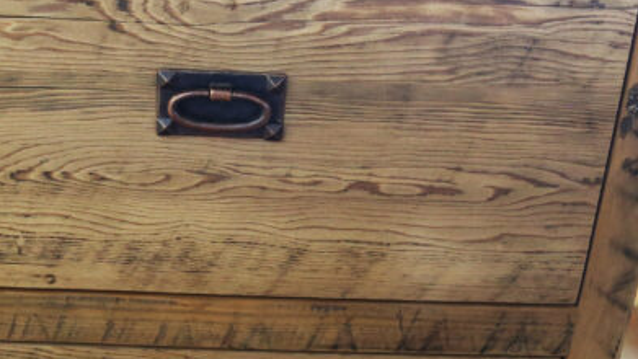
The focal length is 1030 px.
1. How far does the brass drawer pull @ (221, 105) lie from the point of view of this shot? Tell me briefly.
55.2 centimeters from the camera.
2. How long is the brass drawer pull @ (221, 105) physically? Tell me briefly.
6.6 centimeters end to end.
